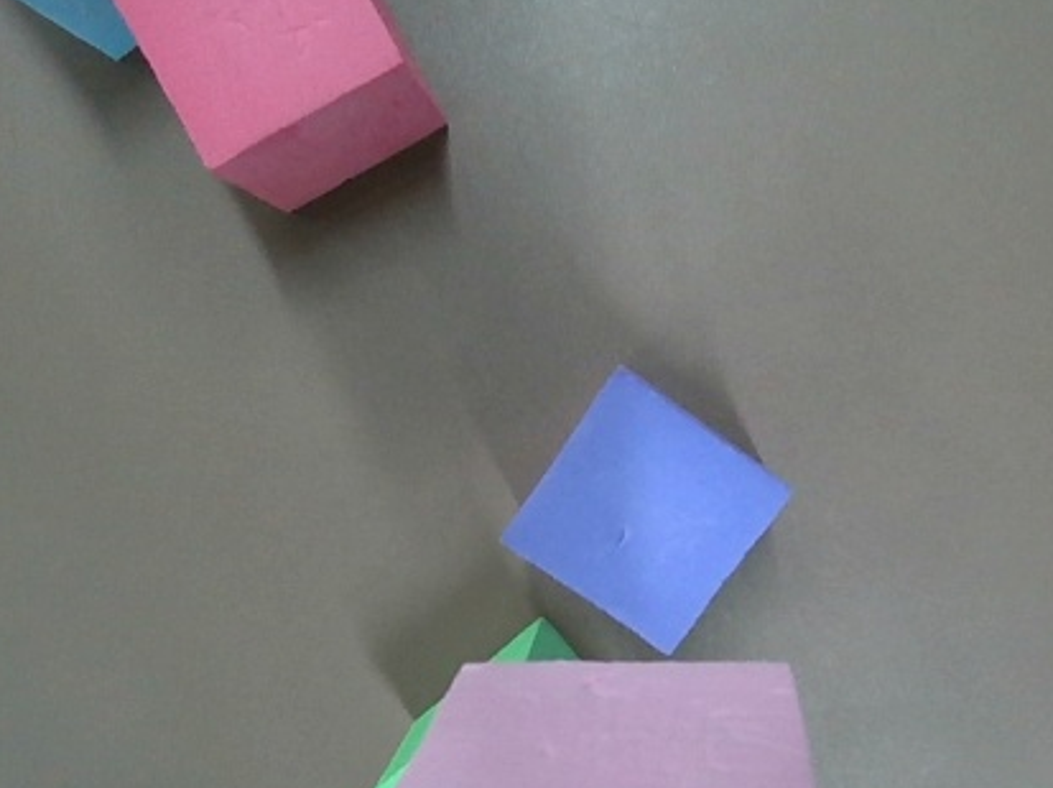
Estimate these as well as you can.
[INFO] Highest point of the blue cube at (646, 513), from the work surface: 60 mm
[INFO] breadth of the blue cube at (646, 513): 58 mm
